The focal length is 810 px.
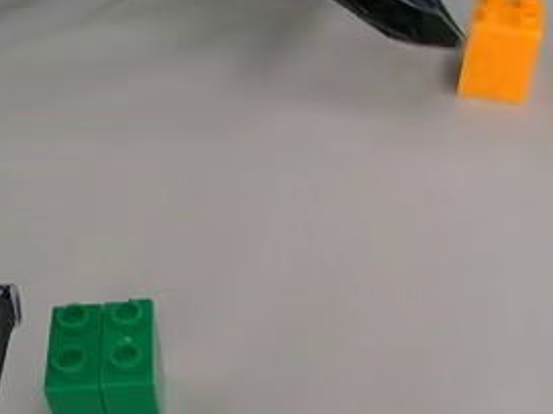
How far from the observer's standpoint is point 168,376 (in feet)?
0.850

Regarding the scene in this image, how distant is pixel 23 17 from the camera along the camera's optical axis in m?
0.419

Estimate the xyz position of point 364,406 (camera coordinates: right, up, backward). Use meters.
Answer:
(0.027, -0.062, -0.249)

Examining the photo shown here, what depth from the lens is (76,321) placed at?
227mm

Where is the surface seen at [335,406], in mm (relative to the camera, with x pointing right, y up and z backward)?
(18, -63, -249)

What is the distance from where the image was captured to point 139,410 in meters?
0.224

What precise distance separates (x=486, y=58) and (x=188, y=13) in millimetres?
152

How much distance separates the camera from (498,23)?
1.138ft

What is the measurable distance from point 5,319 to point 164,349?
17.5 cm

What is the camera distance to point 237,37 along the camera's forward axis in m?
0.401

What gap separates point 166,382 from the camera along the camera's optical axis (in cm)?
25.7

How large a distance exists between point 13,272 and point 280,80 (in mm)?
154

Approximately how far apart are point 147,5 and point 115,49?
0.130ft

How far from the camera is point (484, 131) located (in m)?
0.351

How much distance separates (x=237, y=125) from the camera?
13.95 inches

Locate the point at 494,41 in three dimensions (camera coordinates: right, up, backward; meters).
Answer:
(0.092, 0.069, -0.348)
